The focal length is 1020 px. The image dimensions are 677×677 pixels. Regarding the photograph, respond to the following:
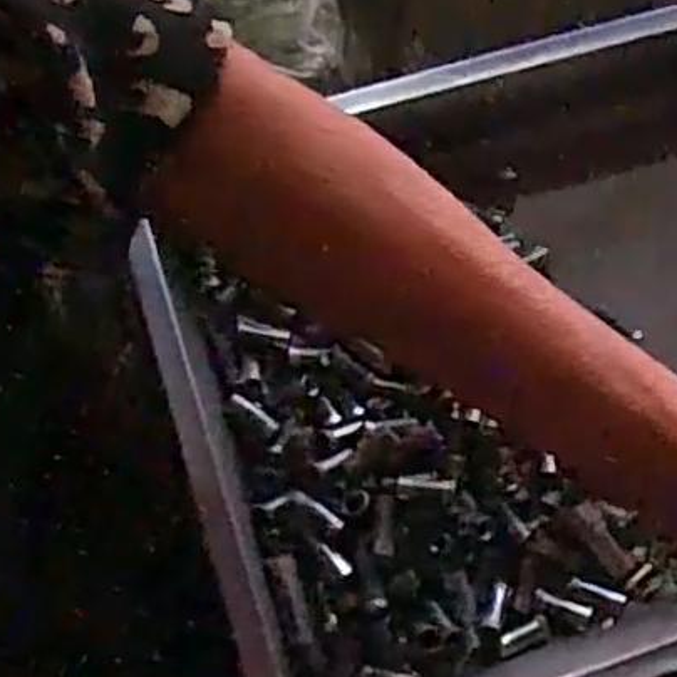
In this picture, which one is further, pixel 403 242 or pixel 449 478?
pixel 449 478

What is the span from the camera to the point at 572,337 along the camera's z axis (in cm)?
30.8

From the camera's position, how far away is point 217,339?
471 mm

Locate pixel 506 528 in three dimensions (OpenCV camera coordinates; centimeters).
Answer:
(7.3, 8.2, 44.1)

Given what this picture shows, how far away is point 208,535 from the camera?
423mm

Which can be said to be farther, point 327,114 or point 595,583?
point 595,583

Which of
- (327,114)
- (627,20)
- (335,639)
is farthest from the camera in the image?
(627,20)

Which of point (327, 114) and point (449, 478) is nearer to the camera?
point (327, 114)

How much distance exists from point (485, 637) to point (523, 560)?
36 mm

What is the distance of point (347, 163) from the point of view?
29.9 centimetres

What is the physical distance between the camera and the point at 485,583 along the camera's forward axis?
43.6cm

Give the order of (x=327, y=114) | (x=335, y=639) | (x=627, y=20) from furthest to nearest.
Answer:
(x=627, y=20) > (x=335, y=639) > (x=327, y=114)

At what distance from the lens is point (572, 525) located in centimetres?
44.8

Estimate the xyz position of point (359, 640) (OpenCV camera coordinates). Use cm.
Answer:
(0.9, 12.5, 42.6)

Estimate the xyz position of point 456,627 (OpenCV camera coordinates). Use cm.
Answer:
(5.0, 12.2, 43.2)

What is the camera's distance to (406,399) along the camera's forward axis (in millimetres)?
451

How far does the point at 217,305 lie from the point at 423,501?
0.432 ft

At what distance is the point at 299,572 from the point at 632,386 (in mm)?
182

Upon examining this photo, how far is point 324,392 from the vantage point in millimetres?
454

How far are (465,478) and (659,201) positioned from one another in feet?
0.626

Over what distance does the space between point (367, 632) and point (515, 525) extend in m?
0.078

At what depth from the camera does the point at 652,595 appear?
1.476 ft
